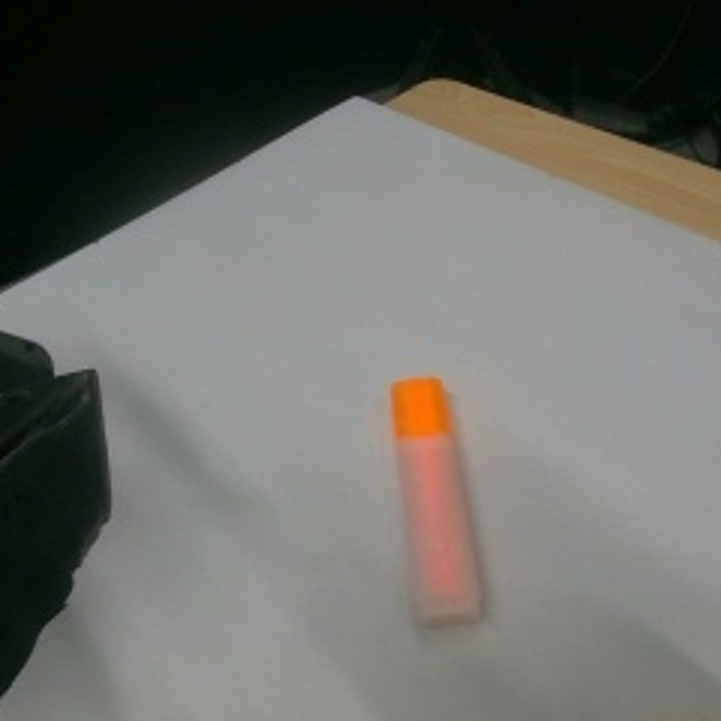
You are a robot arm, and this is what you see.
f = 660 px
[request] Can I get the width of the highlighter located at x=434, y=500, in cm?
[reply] 2.6 cm
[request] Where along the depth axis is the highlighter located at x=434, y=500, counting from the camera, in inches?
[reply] 10.8 in
